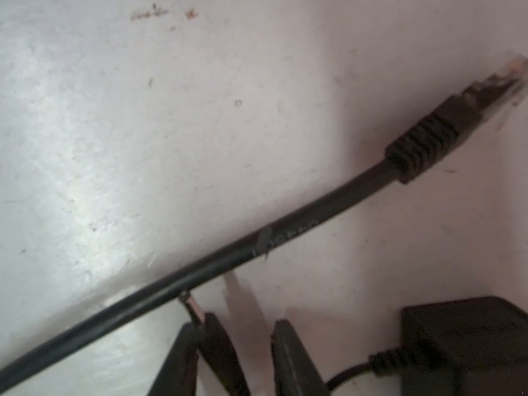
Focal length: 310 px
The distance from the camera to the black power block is 8cm.
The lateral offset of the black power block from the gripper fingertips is 7cm to the right.
